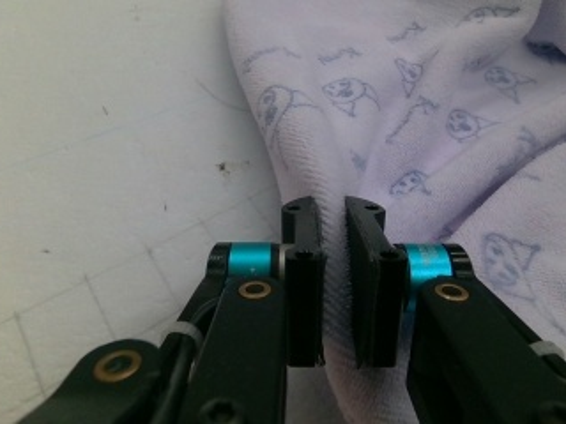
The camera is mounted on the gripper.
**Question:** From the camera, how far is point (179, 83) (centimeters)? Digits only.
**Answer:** 17.6

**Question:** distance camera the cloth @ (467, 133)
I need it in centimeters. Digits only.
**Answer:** 17.4

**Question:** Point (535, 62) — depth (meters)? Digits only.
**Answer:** 0.212

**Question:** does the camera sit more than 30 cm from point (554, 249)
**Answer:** no

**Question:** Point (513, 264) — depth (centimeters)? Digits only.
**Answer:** 12.7

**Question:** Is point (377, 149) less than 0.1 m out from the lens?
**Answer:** no

